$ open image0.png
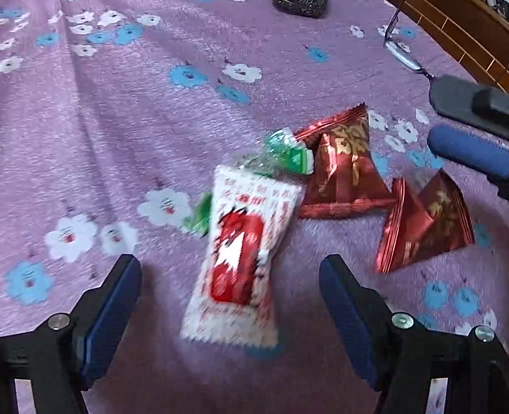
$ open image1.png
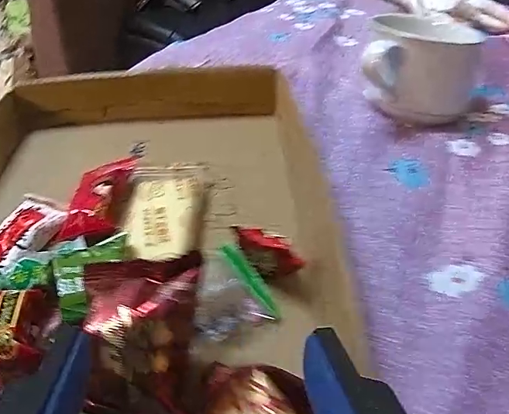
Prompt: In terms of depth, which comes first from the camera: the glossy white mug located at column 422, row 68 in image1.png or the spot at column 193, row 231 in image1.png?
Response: the spot at column 193, row 231 in image1.png

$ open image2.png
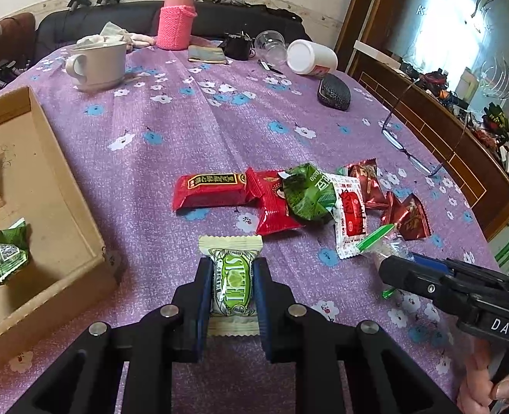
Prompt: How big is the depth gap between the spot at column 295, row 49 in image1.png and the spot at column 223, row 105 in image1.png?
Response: 10.1 cm

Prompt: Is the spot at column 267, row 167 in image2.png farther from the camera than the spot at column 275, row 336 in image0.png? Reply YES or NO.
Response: YES

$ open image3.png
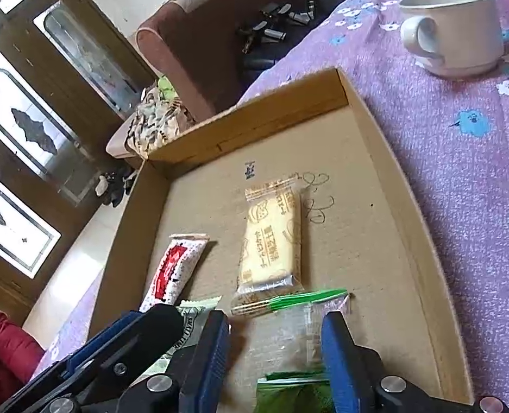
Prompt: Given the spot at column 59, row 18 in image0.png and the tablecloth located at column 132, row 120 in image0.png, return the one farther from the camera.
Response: the spot at column 59, row 18 in image0.png

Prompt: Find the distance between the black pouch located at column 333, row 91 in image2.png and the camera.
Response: 37.0 cm

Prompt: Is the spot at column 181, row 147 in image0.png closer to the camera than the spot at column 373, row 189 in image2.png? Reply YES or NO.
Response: YES

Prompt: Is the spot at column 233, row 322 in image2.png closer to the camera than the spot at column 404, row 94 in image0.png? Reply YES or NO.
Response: YES

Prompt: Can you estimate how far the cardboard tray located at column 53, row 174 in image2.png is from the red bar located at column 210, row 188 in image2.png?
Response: 14.0 cm

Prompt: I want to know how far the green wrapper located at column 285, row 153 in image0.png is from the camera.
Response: 15.2 cm

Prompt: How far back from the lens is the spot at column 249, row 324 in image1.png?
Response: 20.3 cm

